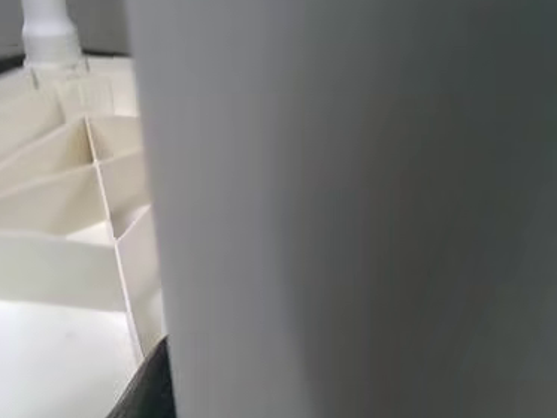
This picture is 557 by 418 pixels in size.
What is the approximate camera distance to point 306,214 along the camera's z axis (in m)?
0.048

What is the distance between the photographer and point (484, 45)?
0.137 feet

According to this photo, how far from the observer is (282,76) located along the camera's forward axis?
45 millimetres

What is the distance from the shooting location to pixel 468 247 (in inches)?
1.82

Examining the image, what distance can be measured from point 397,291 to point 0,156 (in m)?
0.394

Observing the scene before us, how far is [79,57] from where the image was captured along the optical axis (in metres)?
0.491

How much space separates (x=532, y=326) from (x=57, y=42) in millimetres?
489

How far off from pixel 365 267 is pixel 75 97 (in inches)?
18.38

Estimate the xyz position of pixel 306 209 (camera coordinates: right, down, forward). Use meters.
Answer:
(0.002, 0.000, 0.047)

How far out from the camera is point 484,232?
4.6 cm

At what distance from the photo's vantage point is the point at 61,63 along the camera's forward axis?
482mm

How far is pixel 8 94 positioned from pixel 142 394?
0.441 m

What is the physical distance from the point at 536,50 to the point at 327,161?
16 millimetres

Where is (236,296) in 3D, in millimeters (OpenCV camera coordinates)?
(-4, 8, 53)

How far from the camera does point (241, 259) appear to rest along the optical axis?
51mm

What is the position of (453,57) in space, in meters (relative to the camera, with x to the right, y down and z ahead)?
(0.012, -0.011, 0.042)

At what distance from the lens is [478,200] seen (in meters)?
0.045
